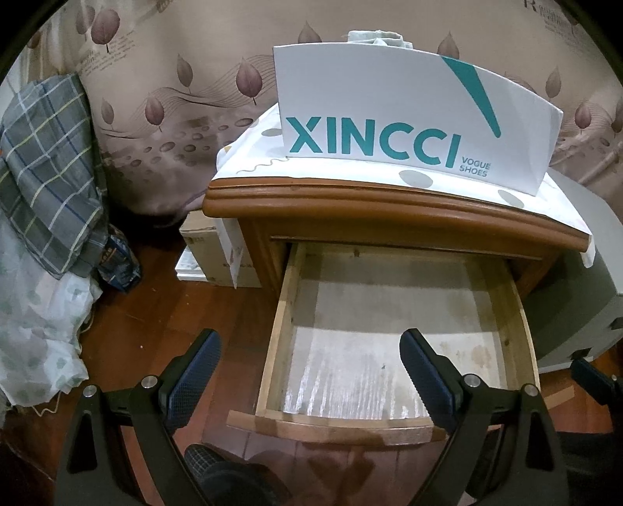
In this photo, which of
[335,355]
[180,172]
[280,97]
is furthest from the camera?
[180,172]

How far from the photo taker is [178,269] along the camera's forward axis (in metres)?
0.734

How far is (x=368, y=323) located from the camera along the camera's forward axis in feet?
1.128

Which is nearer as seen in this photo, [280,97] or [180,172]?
[280,97]

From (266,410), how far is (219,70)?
2.058ft

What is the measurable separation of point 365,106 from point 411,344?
0.185 meters

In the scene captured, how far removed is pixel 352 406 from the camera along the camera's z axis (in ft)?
0.878

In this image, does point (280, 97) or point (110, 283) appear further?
point (110, 283)

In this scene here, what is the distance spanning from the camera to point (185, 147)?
53.4 cm

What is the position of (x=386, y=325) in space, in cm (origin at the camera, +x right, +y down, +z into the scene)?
(11.3, 9.0, 33.9)

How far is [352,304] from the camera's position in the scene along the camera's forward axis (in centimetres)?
36.5

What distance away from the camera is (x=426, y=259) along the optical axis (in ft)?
1.353

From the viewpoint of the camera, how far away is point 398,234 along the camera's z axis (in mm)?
233

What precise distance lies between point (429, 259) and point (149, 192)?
0.812 m

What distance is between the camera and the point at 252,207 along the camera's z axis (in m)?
0.199

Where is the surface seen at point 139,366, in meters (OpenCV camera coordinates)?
(-0.527, 0.313, 0.550)

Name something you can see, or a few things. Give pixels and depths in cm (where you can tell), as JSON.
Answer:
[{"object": "plaid cloth", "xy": [46, 171]}, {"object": "pale crumpled fabric", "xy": [375, 38]}, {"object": "pulled-out drawer", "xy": [272, 350], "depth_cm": 25.7}, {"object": "XINCCI shoe box", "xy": [409, 116], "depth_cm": 16.5}, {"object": "wooden nightstand", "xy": [389, 210], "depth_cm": 18.2}]

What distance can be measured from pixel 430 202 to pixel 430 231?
0.182ft
